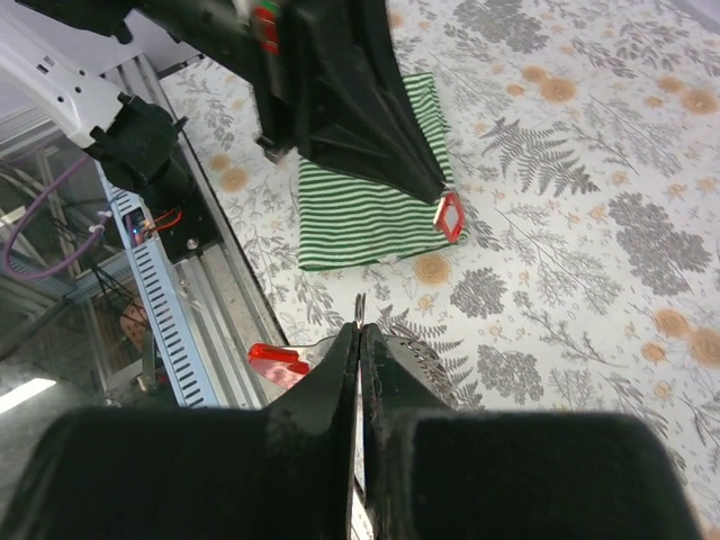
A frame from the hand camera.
measured depth of the surface at (546, 348) - 0.453 m
measured depth of the surface at (617, 224) - 0.499 m
measured depth of the surface at (284, 172) - 0.583 m
measured depth of the surface at (186, 158) - 0.611 m
measured depth of the surface at (305, 393) - 0.086 m
measured depth of the surface at (568, 109) - 0.571 m
Euclidean the surface at (568, 109)–the surface at (284, 172) - 0.382 m
measured depth of the surface at (113, 212) - 0.592 m
